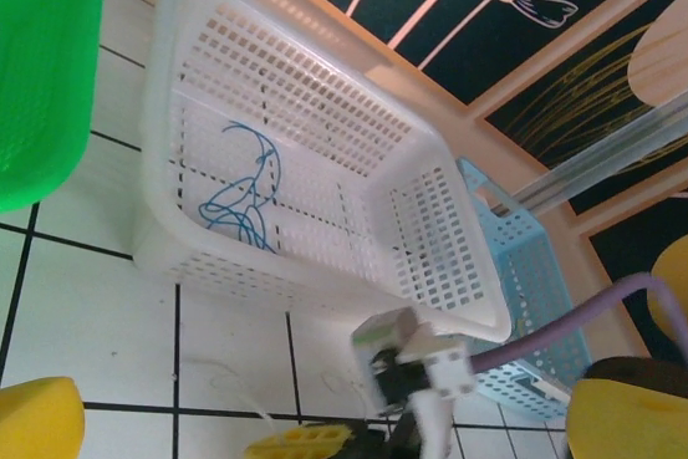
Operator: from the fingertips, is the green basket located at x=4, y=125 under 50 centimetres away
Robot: yes
